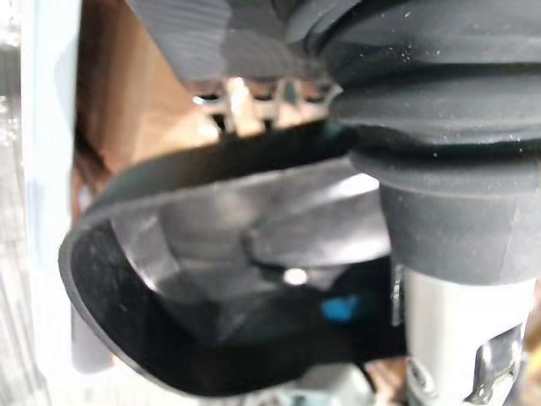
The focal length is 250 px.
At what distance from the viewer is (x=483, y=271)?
71 millimetres

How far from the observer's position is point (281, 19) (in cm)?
7.6

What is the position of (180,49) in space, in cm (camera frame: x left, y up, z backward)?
(3.8, 6.2, -9.9)

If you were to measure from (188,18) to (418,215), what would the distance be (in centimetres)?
10.1

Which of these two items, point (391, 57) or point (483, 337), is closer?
point (391, 57)

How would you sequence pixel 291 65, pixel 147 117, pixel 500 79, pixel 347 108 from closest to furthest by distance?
pixel 500 79
pixel 347 108
pixel 291 65
pixel 147 117

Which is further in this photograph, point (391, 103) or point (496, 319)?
point (496, 319)

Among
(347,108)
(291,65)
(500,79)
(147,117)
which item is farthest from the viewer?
(147,117)

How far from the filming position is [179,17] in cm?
8.9

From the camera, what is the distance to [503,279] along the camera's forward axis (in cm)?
7.4

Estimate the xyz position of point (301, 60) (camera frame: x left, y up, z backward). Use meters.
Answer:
(-0.009, 0.056, -0.095)

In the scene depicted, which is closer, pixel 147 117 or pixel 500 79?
pixel 500 79

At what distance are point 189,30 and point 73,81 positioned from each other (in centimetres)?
12.7

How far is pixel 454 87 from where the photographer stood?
53 mm

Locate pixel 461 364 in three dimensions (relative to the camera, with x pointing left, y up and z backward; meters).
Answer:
(-0.082, -0.069, -0.113)

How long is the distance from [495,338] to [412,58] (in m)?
0.120

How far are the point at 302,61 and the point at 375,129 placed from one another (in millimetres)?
45

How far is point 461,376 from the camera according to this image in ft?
0.375

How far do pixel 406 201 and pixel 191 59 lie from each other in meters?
0.093

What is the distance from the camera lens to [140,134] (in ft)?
0.621

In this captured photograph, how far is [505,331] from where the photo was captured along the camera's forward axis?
0.351 ft

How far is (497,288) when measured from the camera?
8.6 cm

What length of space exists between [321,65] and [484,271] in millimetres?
78
